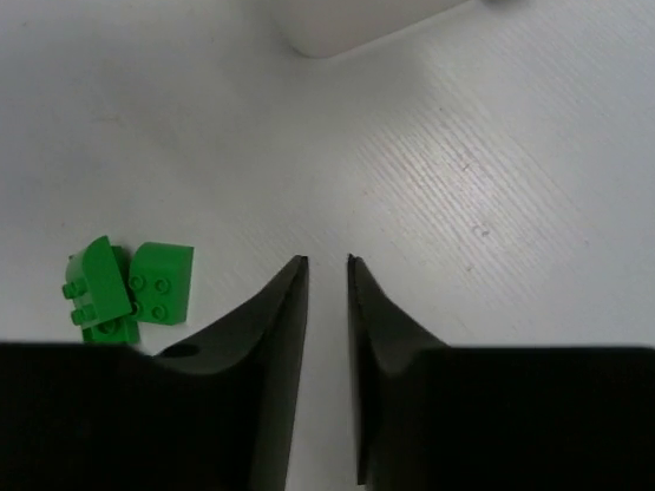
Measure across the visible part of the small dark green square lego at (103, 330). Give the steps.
Real size ~ 3.5 cm
Edges: (83, 330), (138, 330)
Size in the image = 138 - 83 = 55 px
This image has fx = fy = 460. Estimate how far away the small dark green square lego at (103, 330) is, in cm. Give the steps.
Distance = focal length * real size / size in the image = 460 * 3.5 / 55 = 29.3 cm
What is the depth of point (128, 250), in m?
0.300
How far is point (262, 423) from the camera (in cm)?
6.8
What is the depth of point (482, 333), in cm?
26.9
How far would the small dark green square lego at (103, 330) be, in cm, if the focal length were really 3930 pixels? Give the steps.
Distance = focal length * real size / size in the image = 3930 * 3.5 / 55 = 250.1 cm
